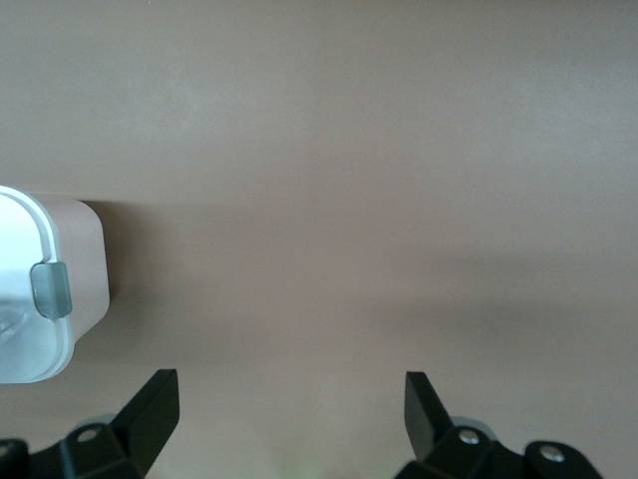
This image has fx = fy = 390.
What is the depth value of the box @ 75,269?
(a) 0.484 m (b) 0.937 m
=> a
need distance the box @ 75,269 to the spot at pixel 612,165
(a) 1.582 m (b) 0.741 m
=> b
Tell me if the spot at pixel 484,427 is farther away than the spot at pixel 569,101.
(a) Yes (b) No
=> a
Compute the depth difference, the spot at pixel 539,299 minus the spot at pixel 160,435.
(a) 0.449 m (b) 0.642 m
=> a
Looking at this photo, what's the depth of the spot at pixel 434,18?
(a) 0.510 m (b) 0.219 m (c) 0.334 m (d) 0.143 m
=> a
